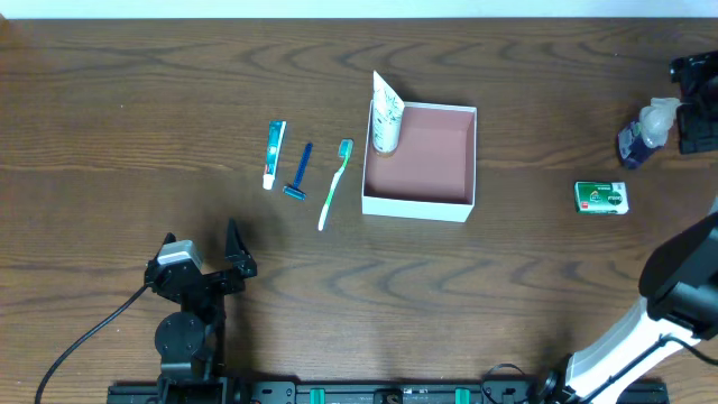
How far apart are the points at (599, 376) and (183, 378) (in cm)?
50.8
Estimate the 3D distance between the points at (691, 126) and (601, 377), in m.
0.374
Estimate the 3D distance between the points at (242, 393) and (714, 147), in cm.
75.9
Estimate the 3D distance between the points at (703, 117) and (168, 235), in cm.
76.7
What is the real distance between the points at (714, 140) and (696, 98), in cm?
8.6
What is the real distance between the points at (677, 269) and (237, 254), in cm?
50.9
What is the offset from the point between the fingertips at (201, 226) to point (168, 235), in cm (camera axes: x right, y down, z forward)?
-4.5, 1.3, -0.8
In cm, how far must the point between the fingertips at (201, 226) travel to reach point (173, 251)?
5.6
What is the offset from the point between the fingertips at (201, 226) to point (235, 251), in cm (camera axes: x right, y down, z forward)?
6.5, 3.2, -6.2
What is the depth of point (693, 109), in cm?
70.3
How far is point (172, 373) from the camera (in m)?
0.577
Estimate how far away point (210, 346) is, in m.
0.620
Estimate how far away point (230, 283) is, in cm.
70.3
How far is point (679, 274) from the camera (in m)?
0.487
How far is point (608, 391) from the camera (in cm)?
63.8
